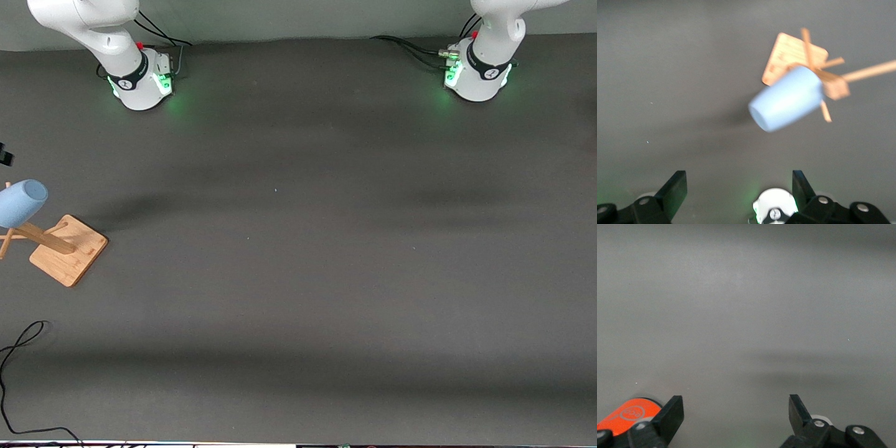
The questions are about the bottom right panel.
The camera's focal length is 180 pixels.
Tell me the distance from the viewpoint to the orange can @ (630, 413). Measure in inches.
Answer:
~21.5 in
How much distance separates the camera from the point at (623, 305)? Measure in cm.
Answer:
~57.9 cm
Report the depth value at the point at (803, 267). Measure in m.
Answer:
~0.532 m
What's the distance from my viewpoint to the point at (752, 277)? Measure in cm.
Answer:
~54.5 cm
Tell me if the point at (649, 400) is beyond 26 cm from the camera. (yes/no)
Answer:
Yes
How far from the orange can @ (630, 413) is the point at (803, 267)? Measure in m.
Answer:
~0.685 m
